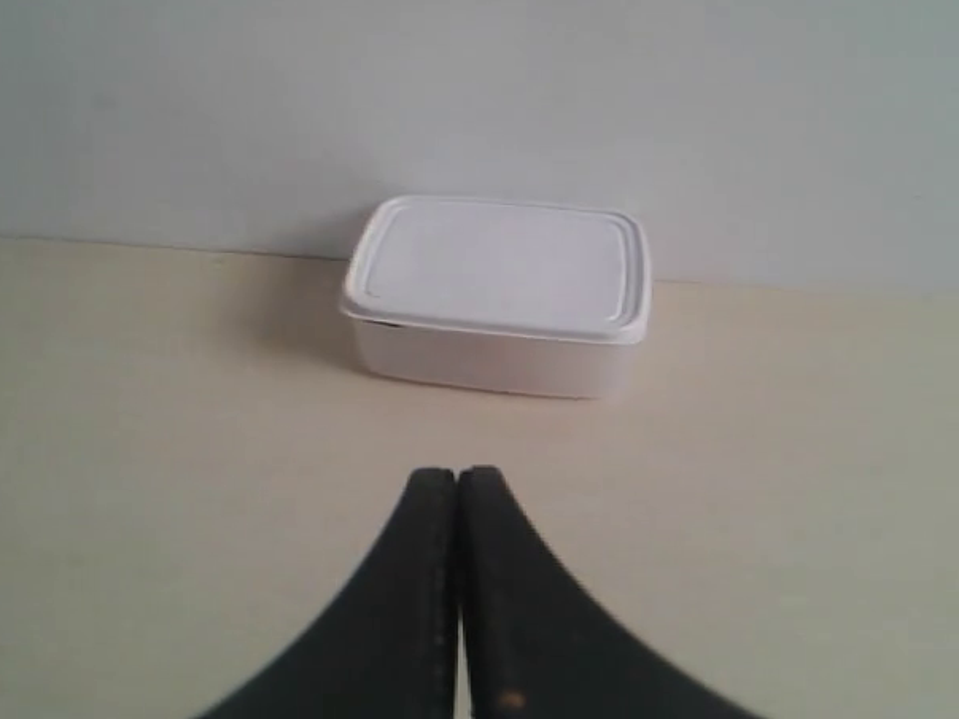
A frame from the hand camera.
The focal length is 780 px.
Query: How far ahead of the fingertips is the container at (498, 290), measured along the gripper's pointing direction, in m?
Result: Approx. 0.366 meters.
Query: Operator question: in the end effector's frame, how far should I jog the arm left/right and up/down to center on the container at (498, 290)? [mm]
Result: Right 35 millimeters, down 89 millimeters.
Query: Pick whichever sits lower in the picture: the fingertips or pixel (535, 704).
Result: Pixel (535, 704).
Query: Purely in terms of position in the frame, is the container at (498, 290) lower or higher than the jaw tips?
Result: Higher.
